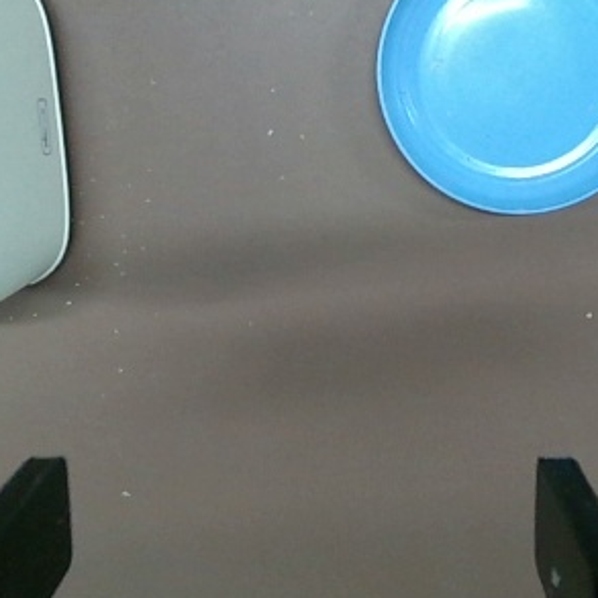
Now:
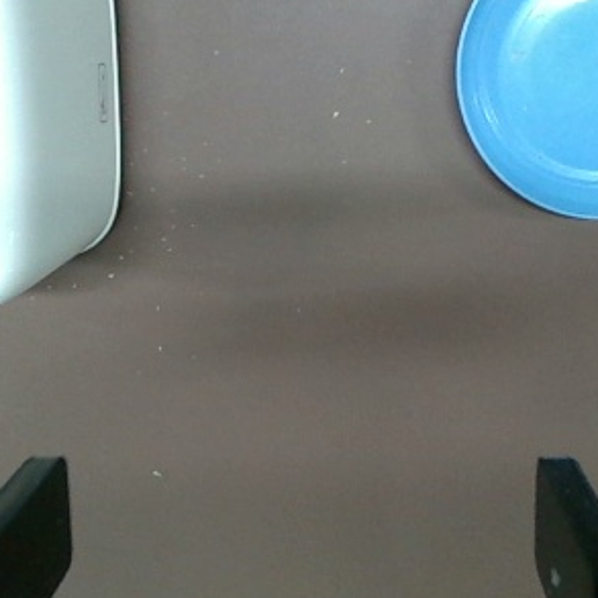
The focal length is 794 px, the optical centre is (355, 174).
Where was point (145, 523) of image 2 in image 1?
[119, 544]
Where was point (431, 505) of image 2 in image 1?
[395, 506]
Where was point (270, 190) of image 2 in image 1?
[214, 210]
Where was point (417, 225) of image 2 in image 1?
[357, 233]
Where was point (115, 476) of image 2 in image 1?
[86, 499]
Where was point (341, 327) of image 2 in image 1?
[293, 337]
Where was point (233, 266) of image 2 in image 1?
[184, 285]
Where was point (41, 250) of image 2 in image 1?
out of view
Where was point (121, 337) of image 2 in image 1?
[82, 362]
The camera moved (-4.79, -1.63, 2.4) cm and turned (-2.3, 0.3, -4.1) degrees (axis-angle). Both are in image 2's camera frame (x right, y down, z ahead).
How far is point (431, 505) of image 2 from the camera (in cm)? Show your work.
Match in image 1: (395, 506)
Lens distortion: small
Corrected for the turn = (395, 506) rotated by (2.3, -0.3, 4.1) degrees = (368, 471)
Disparity in x = 368 - 431 = -63 px
Pixels from centre = 368 - 355 = 13 px
Depth = (focal length * move right - pixels from centre * move ahead) / disparity = (794 * (-4.79) - 13 * 2.4) / (-63) = (-3803.26 - 31.2) / (-63) = -3834.46 / (-63) = 60.9 cm
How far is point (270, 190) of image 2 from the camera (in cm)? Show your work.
Match in image 1: (214, 210)
Lens distortion: small
Corrected for the turn = (214, 210) rotated by (2.3, -0.3, 4.1) degrees = (209, 168)
Disparity in x = 209 - 270 = -61 px
Pixels from centre = 209 - 355 = -146 px
Depth = (focal length * move right - pixels from centre * move ahead) / disparity = (794 * (-4.79) - (-146) * 2.4) / (-61) = (-3803.26 - (-350.4)) / (-61) = -3452.86 / (-61) = 56.6 cm
